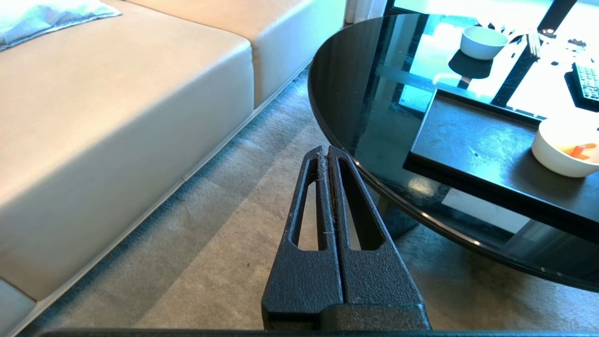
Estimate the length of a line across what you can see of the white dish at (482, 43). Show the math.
Physical span ≈ 10.5 cm
Endpoints: (461, 39), (502, 47)
Span in the image = sqrt((502 - 461)^2 + (47 - 39)^2) = 42 px
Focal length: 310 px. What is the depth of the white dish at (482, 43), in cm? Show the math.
Depth = focal length * physical span / span in the image = 310 * 10.5 / 42 = 77.5 cm
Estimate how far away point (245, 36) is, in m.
0.947
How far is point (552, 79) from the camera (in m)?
0.784
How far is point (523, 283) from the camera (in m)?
0.860
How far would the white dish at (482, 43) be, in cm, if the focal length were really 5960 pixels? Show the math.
Depth = focal length * physical span / span in the image = 5960 * 10.5 / 42 = 1490.0 cm
